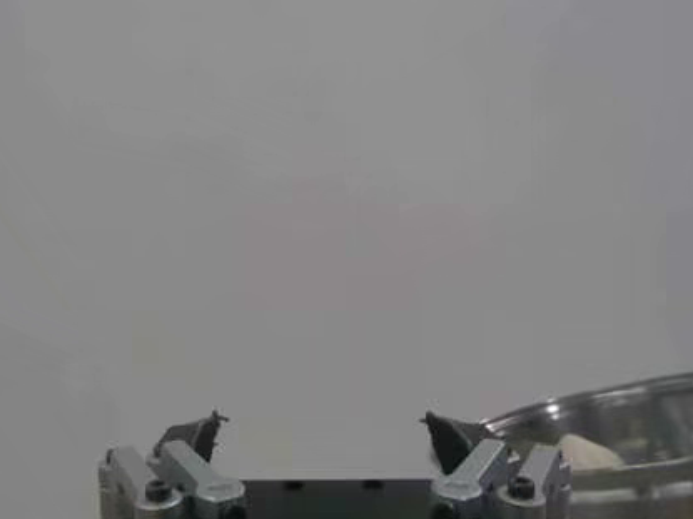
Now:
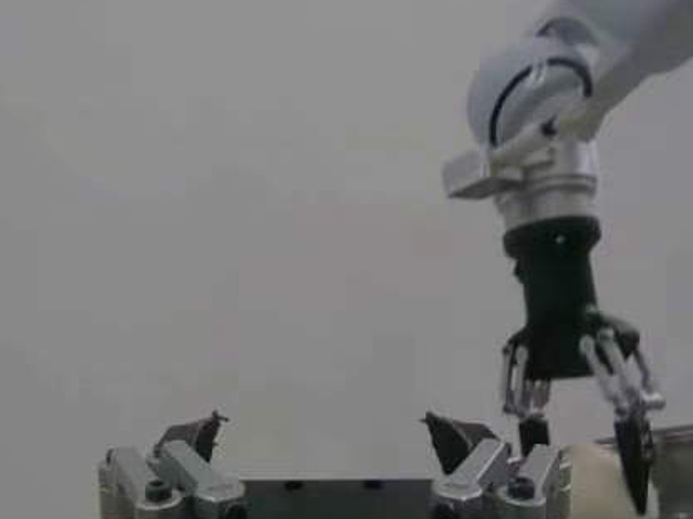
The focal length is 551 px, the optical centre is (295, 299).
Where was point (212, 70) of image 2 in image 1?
[205, 26]
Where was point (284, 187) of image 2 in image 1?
[280, 145]
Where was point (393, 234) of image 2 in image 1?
[389, 192]
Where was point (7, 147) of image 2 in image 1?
out of view
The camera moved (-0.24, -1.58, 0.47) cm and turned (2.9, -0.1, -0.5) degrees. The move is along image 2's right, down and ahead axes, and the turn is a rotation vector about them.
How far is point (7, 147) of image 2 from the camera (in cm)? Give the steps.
Match in image 1: out of view, so can't triangulate
Depth ≈ 59.2 cm
